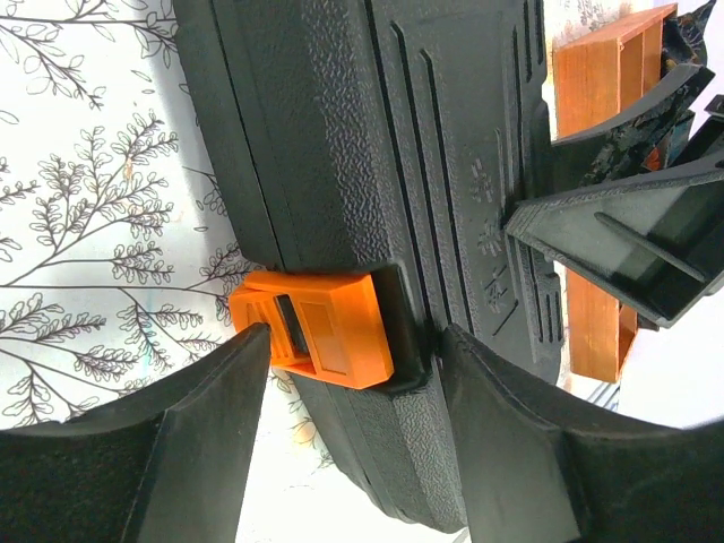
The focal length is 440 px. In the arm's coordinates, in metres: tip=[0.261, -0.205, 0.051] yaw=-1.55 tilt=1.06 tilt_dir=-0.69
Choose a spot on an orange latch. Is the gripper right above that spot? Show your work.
Orange latch: pixel (337, 310)
Spot straight below the gripper: (353, 332)
Offset right in the picture ≈ -0.020 m
Offset up in the picture ≈ 0.013 m
Picture right, in the arm's axes = (cos(yaw), sin(yaw)) = (cos(-1.55), sin(-1.55)) = (0.021, -1.000)
Picture up, in the arm's axes = (-sin(yaw), cos(yaw)) = (1.000, 0.021)
Move = offset right * picture right + offset up * picture up = -0.020 * (0.021, -1.000) + 0.013 * (1.000, 0.021) = (0.013, 0.020) m
Goal = tip + move = (0.261, -0.205) + (0.013, 0.020) = (0.274, -0.185) m
Length of the move = sqrt(0.013^2 + 0.020^2) = 0.024 m
Lined up (within 0.02 m)? 0.024 >= 0.02, so no
